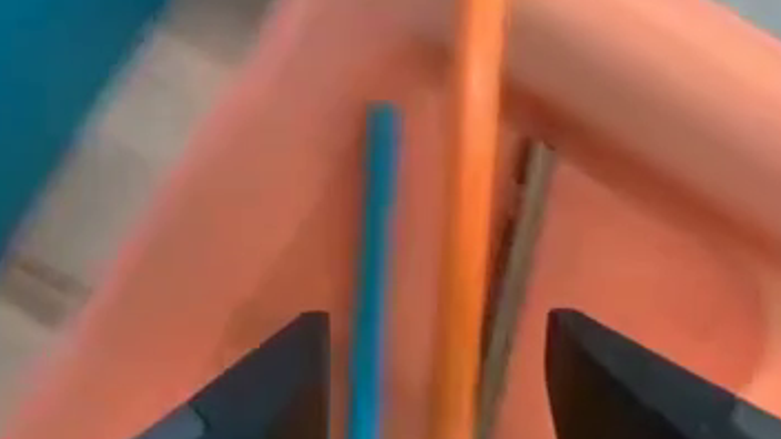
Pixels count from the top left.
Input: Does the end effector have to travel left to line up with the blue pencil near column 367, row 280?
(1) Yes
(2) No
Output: 1
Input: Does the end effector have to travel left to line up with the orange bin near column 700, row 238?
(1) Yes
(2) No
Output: 2
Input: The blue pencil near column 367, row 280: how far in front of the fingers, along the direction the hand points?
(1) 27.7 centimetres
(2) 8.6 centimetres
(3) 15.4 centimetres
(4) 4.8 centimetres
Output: 4
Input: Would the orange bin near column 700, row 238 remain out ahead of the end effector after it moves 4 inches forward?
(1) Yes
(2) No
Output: 2
